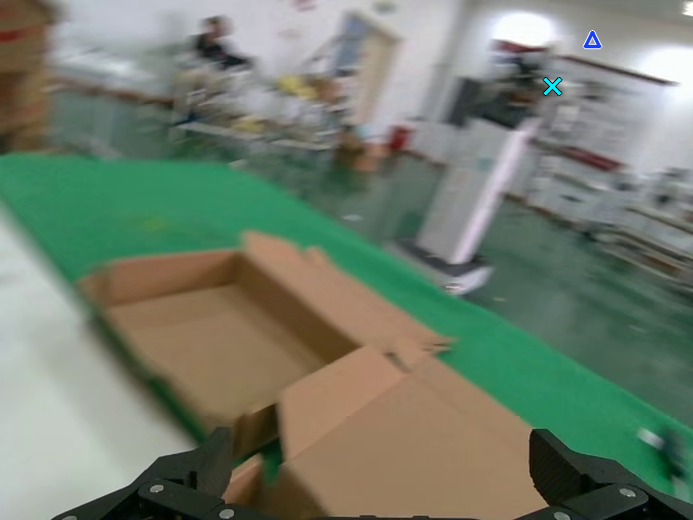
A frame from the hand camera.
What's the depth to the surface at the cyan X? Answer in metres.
roughly 2.4 m

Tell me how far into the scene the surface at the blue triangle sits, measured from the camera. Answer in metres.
roughly 5.5 m

